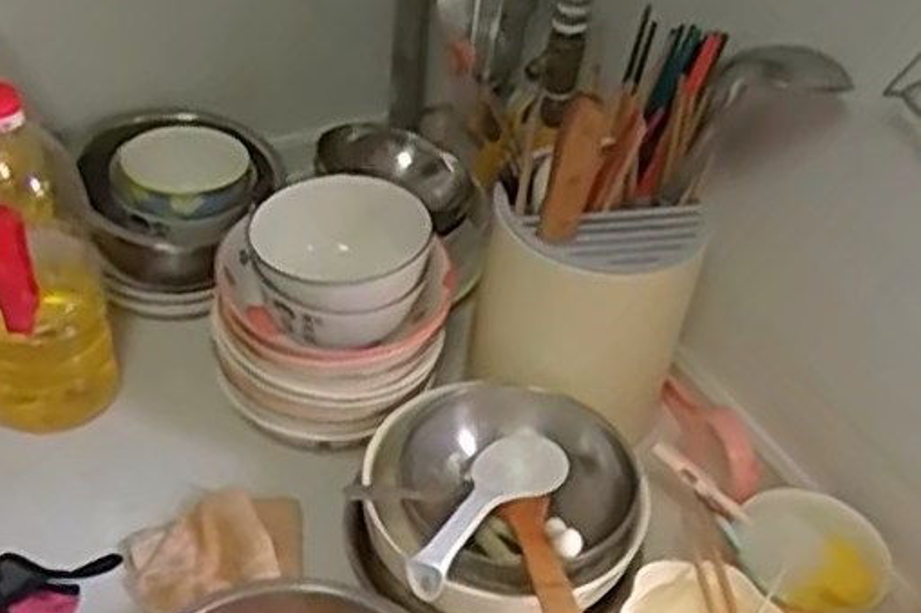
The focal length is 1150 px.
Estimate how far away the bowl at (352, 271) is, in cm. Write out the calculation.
Endpoints: (246, 246), (434, 246)
Physical span ≈ 14.1 cm
Apparent span = 434 - 246 = 188 px
Depth = focal length · physical span / apparent span = 1150 · 14.1 / 188 = 86.2 cm
